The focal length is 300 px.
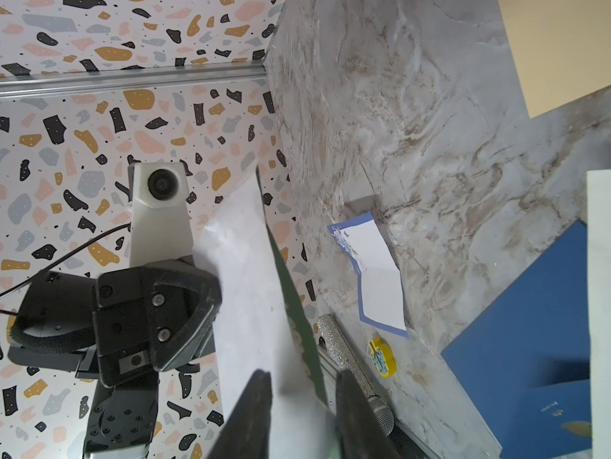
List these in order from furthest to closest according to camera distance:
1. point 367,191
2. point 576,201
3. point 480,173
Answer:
point 367,191 > point 480,173 > point 576,201

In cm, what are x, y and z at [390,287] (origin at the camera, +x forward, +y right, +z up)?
(44.0, 12.3, -7.7)

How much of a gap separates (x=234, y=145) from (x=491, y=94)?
25.77 inches

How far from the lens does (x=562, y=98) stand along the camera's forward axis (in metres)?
0.196

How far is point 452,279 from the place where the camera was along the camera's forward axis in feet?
1.072

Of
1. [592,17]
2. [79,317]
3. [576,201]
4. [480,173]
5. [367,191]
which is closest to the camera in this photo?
[592,17]

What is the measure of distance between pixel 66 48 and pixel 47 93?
0.455 ft

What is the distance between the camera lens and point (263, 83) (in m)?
0.810

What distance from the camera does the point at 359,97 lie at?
0.403 metres

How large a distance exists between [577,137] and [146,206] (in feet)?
0.982

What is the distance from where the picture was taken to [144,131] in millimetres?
715

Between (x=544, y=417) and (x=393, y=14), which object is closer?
(x=544, y=417)

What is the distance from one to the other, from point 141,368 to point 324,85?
1.436ft

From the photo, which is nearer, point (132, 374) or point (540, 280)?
point (132, 374)

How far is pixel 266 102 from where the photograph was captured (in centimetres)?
81.3

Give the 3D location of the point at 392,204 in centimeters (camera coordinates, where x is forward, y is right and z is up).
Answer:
(39.1, 11.3, 3.2)

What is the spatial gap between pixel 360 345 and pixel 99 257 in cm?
60.8

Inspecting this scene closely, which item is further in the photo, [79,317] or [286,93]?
[286,93]

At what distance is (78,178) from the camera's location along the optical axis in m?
0.674

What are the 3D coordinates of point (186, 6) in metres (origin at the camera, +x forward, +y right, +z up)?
(0.522, -0.215, 0.377)

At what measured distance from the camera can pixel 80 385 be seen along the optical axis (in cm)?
68.8

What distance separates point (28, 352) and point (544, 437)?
43.2cm

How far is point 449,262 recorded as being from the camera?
0.324m
